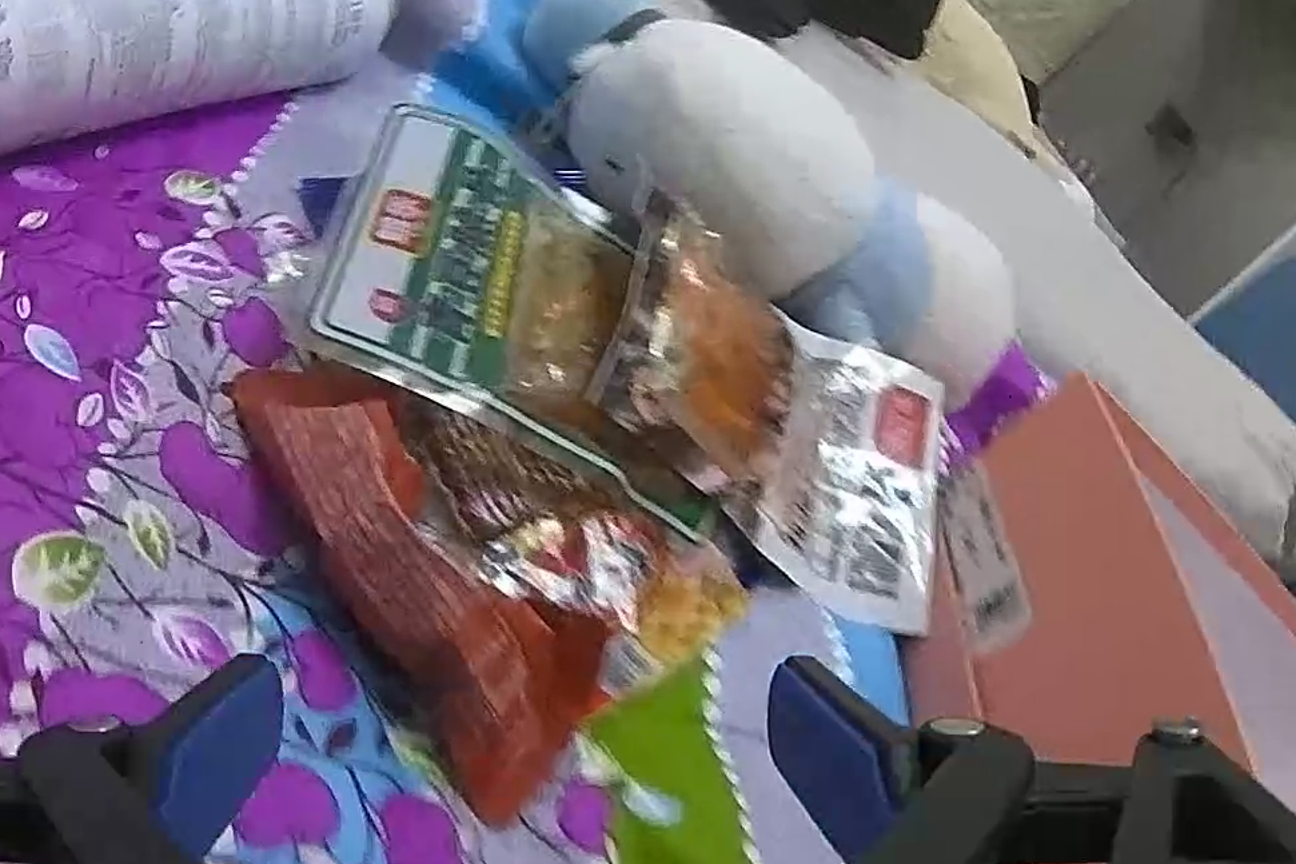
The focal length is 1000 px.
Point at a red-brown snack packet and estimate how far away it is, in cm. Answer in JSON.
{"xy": [506, 677], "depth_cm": 21.8}
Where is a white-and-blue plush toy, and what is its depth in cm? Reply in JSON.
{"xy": [700, 111], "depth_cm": 36.2}
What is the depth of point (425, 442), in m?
0.259
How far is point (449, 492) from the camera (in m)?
0.270
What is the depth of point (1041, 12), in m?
1.717
